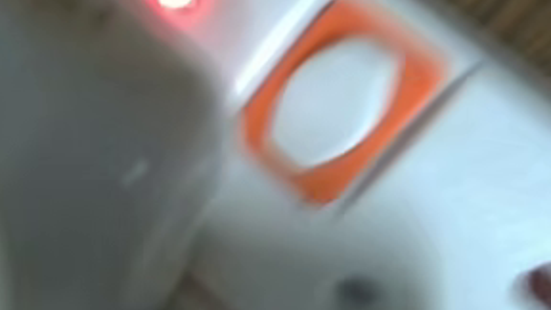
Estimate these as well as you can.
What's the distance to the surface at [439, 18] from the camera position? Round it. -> 3 in
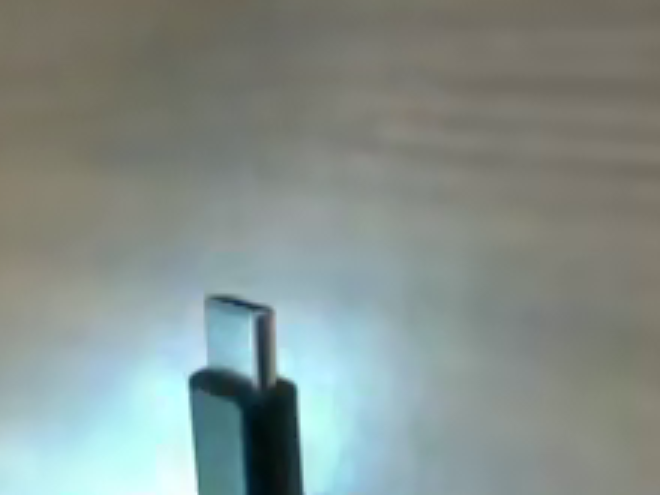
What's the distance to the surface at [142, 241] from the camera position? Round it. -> 16 in
